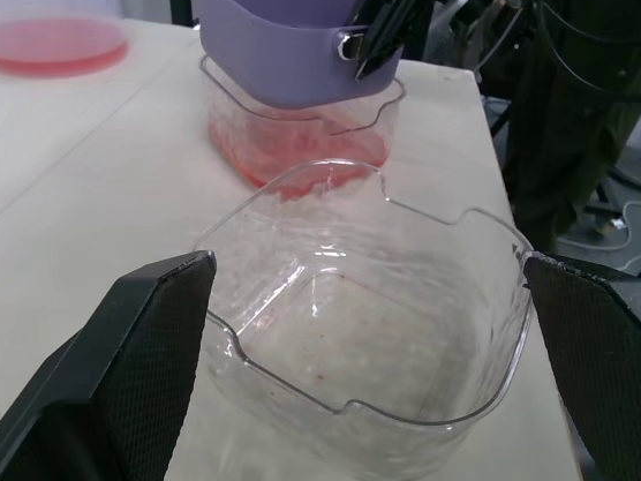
Operator: Tell me the distance between the camera and point x=494, y=166. Round it. Reply in plain English.
Robot: From where the picture was taken, point x=494, y=166 is about 0.45 m away.
Operator: depth of point x=115, y=121 relative to point x=318, y=282, how much more
Round it. Reply in plain English.
Robot: Behind point x=318, y=282, at a greater camera distance, sits point x=115, y=121, by 0.14 m.
Operator: Estimate how far point x=494, y=166 lies from point x=318, y=282 in the physical scene. Round it. Reply in plain English.
Robot: The distance of point x=318, y=282 from point x=494, y=166 is about 0.25 m.
Operator: How much distance separates the camera from point x=164, y=471? Round it. Reply in plain English.
Robot: Seen from the camera, point x=164, y=471 lies at a depth of 0.07 m.
Operator: Can you tell me which is farther away, point x=197, y=450 or point x=178, y=382? Reply in plain English.
Robot: Comparing point x=178, y=382 and point x=197, y=450, the more distant object is point x=197, y=450.
Operator: What's the depth of point x=311, y=350 in this frame? Round it. Reply in plain English.
Robot: The z-distance from the camera to point x=311, y=350 is 0.26 m.
